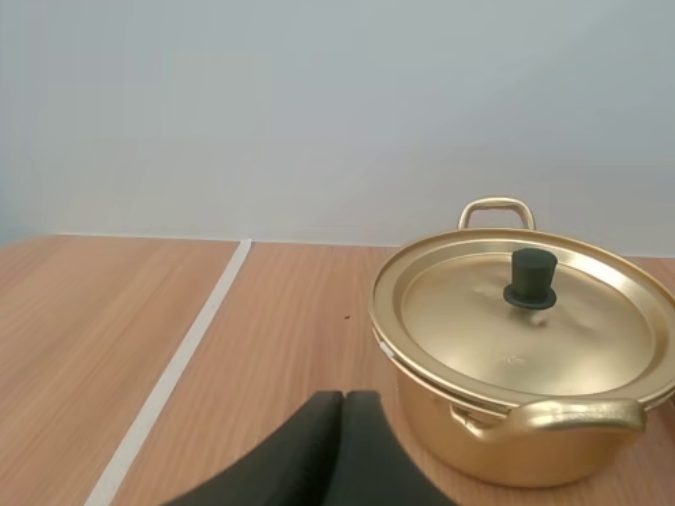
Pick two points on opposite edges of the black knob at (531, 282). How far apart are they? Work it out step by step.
Physical size ≈ 3.2 cm
Opposite edges: (527, 309), (538, 248)
Size in the image = √((538 - 527)² + (309 - 248)²) = 62 px
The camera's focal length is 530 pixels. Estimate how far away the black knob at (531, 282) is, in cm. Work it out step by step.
Depth = focal length × physical size / size in the image = 530 × 3.2 / 62 = 27.4 cm
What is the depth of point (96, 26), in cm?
40.4
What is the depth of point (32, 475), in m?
0.268
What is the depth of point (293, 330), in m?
0.384
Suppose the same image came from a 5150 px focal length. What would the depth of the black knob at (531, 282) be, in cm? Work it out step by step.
Depth = focal length × physical size / size in the image = 5150 × 3.2 / 62 = 265.8 cm
